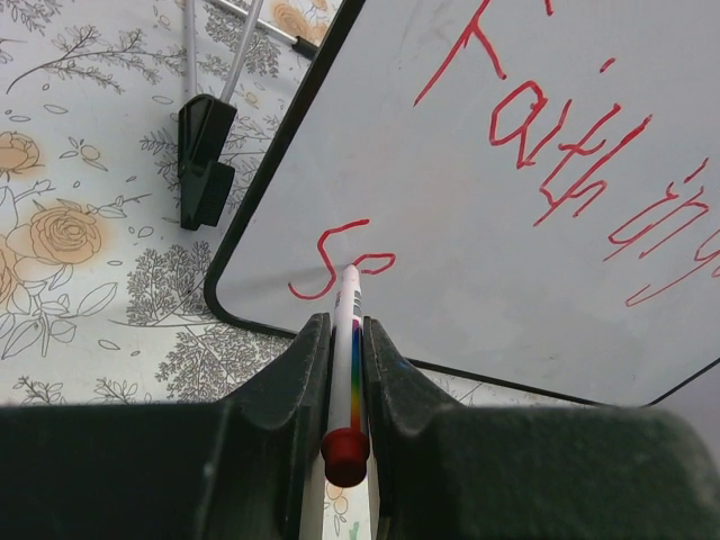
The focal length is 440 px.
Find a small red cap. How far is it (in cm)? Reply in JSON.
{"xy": [345, 447], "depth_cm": 8.7}
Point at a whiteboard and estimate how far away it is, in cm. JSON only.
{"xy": [511, 158], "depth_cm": 18.4}
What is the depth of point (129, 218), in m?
0.208
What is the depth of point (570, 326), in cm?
28.2
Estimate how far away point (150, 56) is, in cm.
24.4
